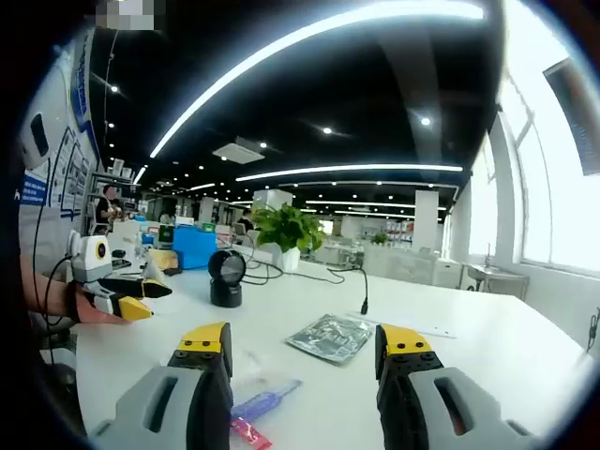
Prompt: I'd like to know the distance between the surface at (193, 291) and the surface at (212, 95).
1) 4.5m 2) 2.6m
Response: 2) 2.6m

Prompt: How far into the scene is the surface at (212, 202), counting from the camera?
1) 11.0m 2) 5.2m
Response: 2) 5.2m

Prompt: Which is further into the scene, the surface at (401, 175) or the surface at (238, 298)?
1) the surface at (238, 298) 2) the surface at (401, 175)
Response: 2) the surface at (401, 175)

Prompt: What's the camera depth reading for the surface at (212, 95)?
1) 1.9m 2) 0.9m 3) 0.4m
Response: 1) 1.9m

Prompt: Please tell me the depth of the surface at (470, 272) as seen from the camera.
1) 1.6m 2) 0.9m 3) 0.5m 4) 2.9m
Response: 1) 1.6m

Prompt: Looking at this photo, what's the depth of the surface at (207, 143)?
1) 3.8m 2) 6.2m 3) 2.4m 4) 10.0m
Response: 1) 3.8m

